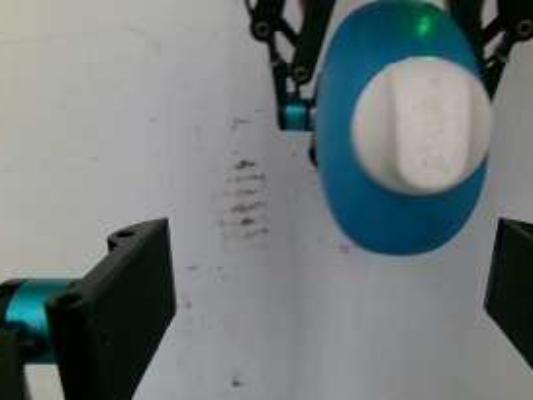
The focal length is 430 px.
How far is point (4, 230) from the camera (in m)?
0.370
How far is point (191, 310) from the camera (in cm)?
35.5
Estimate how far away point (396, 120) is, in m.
0.094
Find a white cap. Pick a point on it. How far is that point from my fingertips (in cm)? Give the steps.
Where the fingertips would meet: at (330, 263), depth ≈ 11.4 cm
White cap: at (422, 118), depth ≈ 9.3 cm
Ahead = object depth − fingertip depth = 9.3 − 11.4 = -2.1 cm
Right of the fingertips ≈ 1.9 cm
Down from the fingertips ≈ -3.3 cm
Total distance = √(ahead² + right² + down²) = √((-2.1)² + 1.9² + (-3.3)²) = 4.3 cm
